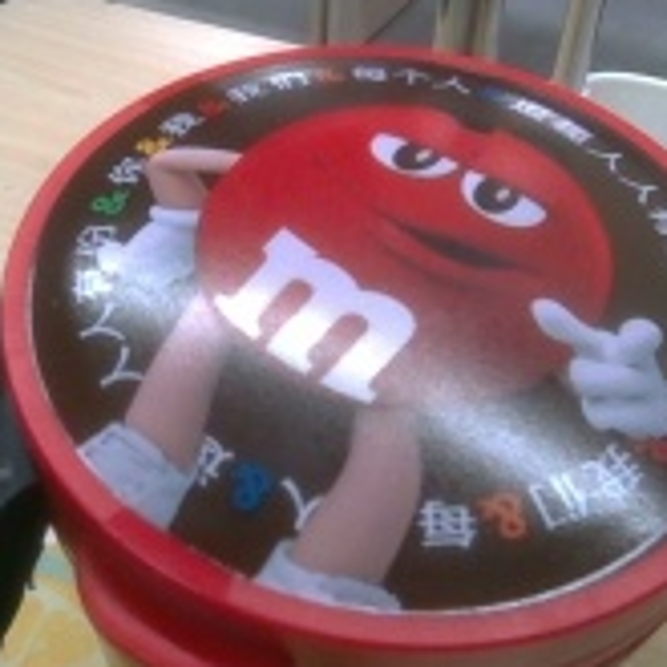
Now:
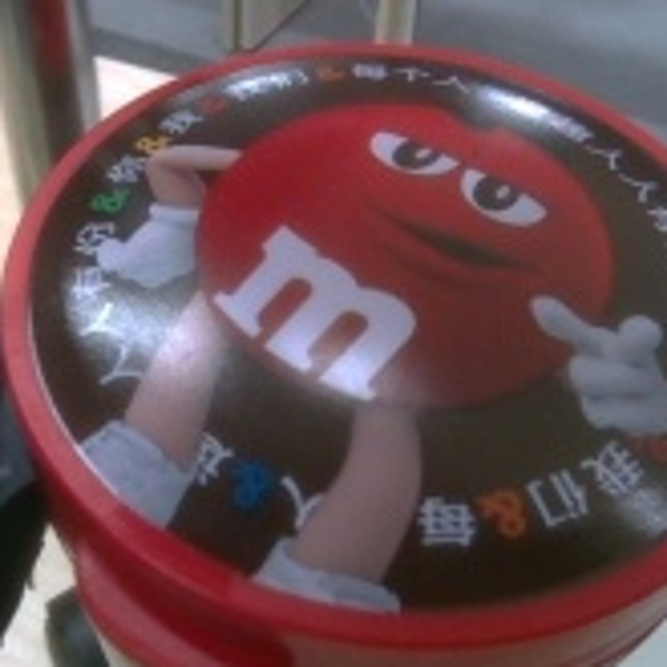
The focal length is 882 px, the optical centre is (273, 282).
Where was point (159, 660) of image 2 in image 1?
on the gripper
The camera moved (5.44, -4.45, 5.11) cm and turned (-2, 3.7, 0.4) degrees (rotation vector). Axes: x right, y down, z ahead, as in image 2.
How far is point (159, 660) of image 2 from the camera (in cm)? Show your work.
Same point in image 1: it moves with the camera, so can't triangulate
Depth by eye: about 6.6 cm
